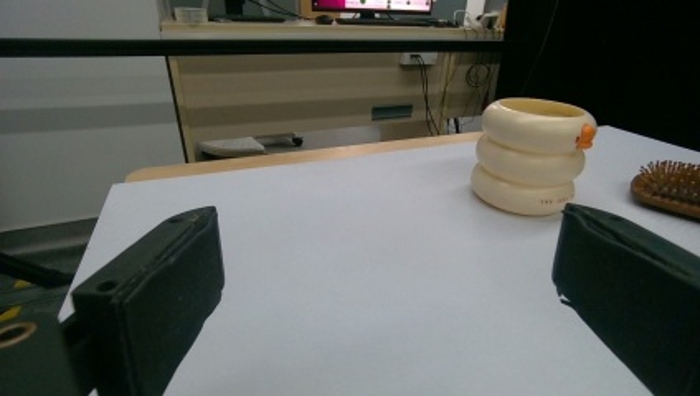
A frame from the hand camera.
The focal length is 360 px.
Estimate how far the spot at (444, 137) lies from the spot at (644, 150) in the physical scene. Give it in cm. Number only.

30.1

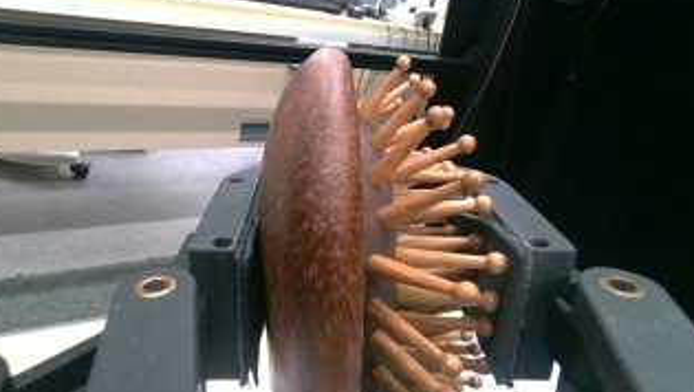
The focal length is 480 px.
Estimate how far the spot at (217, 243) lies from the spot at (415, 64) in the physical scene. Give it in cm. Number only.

119.0

